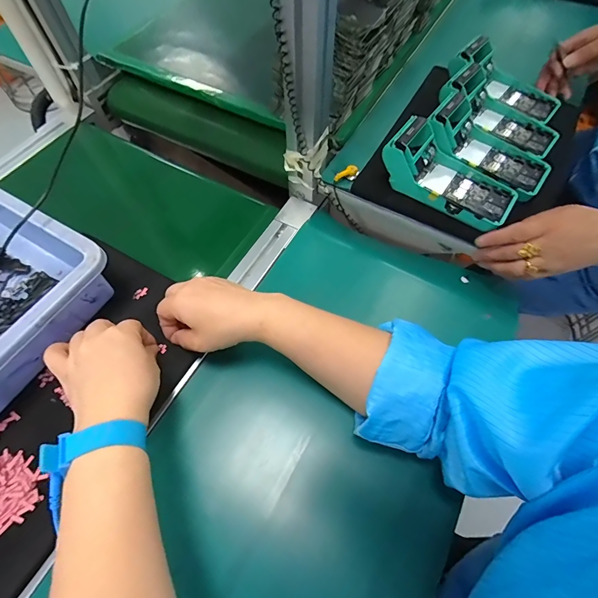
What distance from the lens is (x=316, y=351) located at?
333 millimetres

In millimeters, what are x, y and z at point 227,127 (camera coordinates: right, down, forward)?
(-126, -301, 612)

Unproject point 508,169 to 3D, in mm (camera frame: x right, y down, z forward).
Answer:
(283, -174, 471)

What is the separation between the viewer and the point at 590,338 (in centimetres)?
85.9

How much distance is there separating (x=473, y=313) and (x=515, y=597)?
30.7 centimetres

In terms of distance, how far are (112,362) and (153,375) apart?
3.8 centimetres

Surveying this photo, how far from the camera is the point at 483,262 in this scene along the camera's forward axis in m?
0.442

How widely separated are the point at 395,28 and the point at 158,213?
1.953 feet

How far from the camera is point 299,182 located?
0.499 meters

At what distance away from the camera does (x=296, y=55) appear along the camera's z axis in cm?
35.0

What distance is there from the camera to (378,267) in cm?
50.1

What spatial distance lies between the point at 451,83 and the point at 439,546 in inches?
22.17

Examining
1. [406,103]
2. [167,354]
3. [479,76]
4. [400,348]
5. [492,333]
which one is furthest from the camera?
[406,103]

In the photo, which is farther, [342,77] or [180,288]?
[342,77]

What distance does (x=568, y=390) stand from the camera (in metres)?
0.228

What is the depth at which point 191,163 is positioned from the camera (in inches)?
28.70

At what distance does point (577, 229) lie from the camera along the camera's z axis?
37.5 centimetres

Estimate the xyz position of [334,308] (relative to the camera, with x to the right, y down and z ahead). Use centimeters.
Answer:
(5.8, 1.5, 57.0)

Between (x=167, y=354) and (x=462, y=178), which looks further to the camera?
(x=462, y=178)

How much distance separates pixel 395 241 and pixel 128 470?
1.610 feet

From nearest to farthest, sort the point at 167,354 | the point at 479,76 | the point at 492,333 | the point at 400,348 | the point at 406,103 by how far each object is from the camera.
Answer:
the point at 400,348 → the point at 167,354 → the point at 492,333 → the point at 479,76 → the point at 406,103

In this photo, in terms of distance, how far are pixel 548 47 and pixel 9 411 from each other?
0.851 meters

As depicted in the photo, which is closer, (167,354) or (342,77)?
(167,354)
